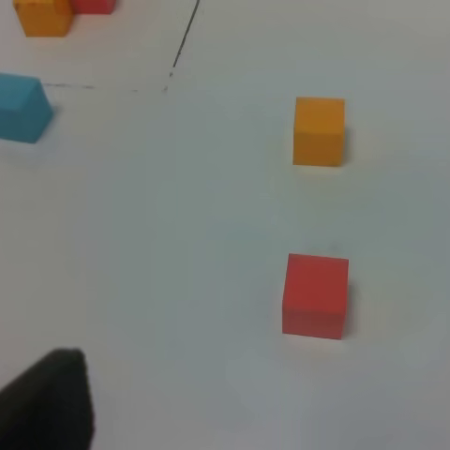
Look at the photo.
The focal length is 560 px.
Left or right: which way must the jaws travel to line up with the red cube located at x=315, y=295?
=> Looks like right.
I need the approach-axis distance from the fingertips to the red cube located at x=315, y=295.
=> Close to 19.3 centimetres.
